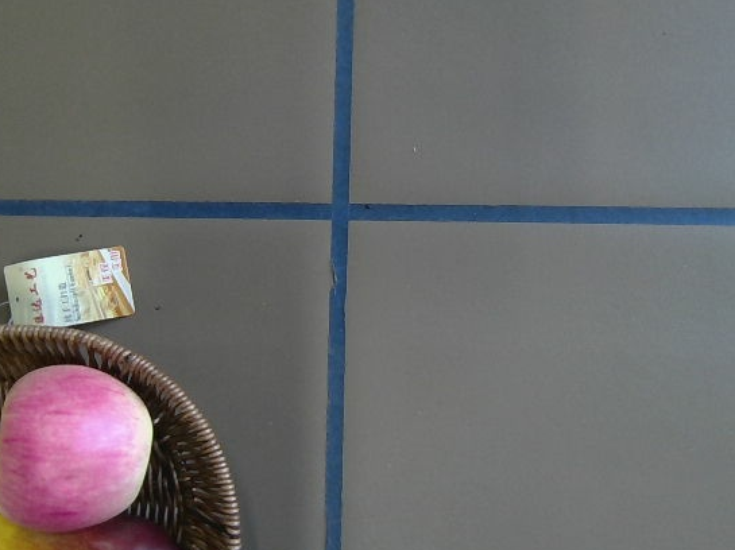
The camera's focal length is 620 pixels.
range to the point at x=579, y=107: 36.7 cm
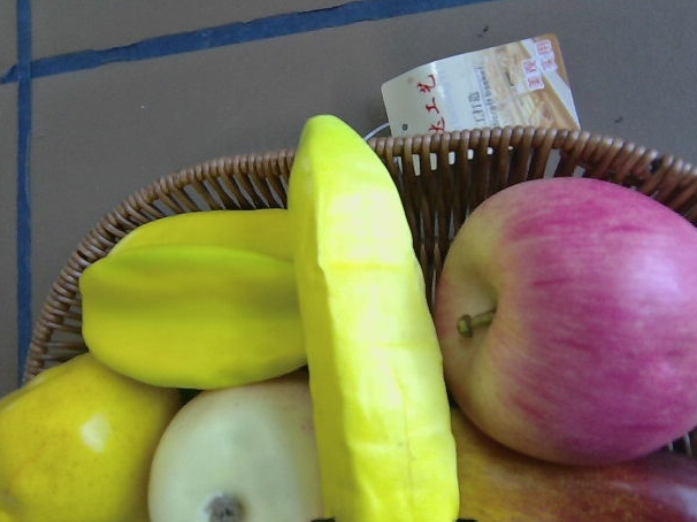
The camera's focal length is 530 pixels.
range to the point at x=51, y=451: 17.4 cm
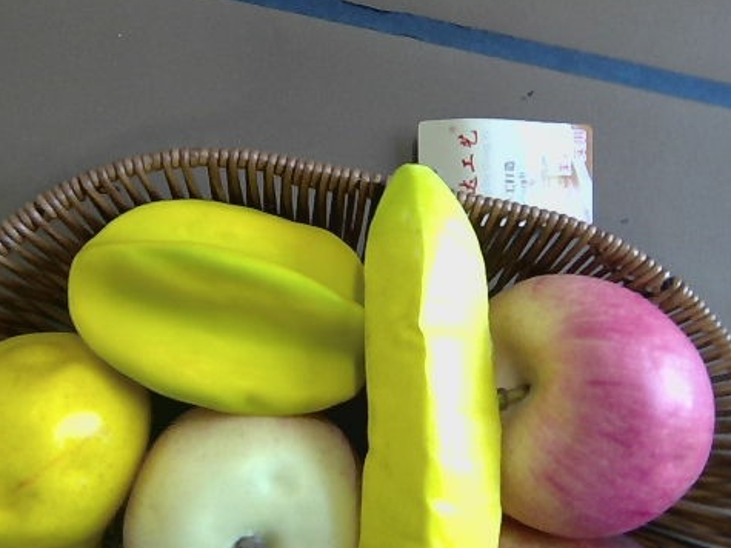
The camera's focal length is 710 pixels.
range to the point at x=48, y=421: 20.0 cm
